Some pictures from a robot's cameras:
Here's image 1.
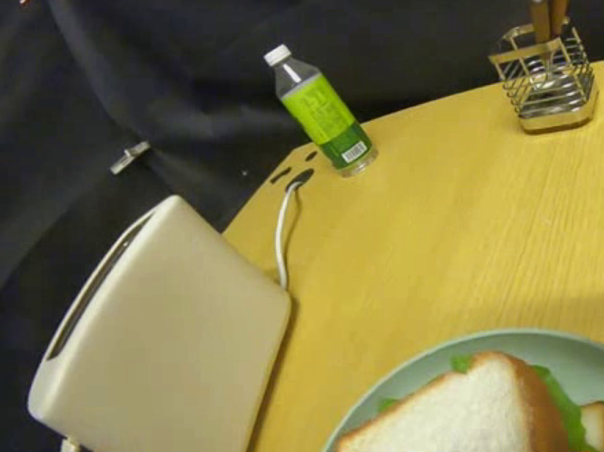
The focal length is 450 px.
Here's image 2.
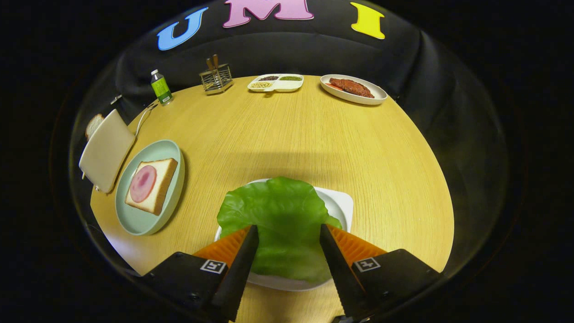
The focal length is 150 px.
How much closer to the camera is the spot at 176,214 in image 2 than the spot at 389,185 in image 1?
34.1 cm.
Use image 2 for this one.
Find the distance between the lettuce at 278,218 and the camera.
13.9 cm.
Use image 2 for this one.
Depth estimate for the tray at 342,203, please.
16.1 cm.
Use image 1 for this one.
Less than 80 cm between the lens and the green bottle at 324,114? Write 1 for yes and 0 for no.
1
